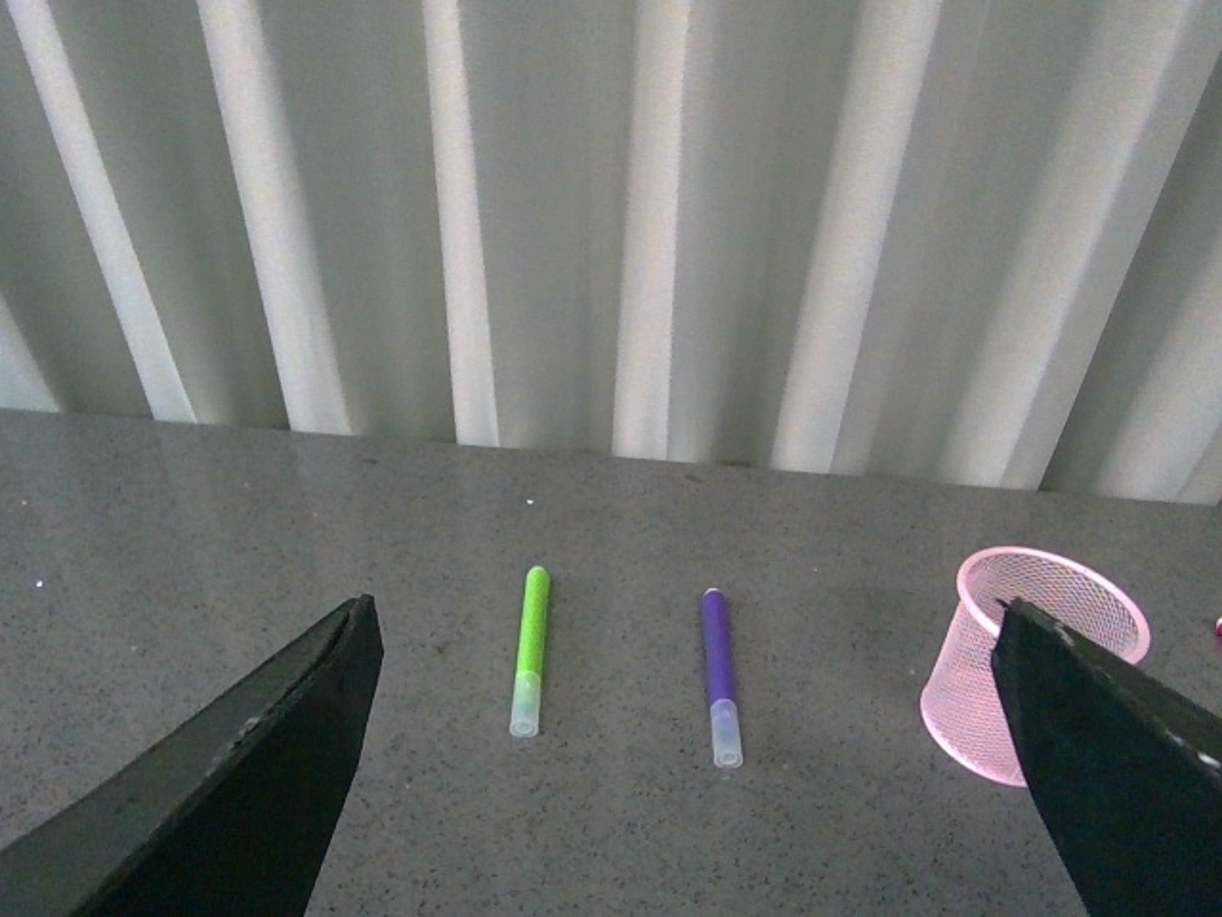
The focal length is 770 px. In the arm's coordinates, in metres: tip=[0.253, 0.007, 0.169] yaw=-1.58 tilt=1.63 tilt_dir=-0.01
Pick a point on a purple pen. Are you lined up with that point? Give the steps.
Purple pen: at (722, 675)
Where the gripper would land if lowered straight down: below the picture
Gap right in the picture ≈ 0.066 m
Gap up in the picture ≈ 0.274 m
Picture right, in the arm's axes = (cos(yaw), sin(yaw)) = (cos(-1.58), sin(-1.58)) = (-0.009, -1.000)
Picture up, in the arm's axes = (-sin(yaw), cos(yaw)) = (1.000, -0.009)
Move = gap right · picture right + gap up · picture up = 0.066 · (-0.009, -1.000) + 0.274 · (1.000, -0.009) = (0.273, -0.068) m
New position = tip + move = (0.253, 0.007) + (0.273, -0.068) = (0.526, -0.061) m
Length of the move = √(0.273² + (-0.068)²) = 0.281 m
Lined up (within 0.02 m)? 0.281 ≥ 0.02, so no
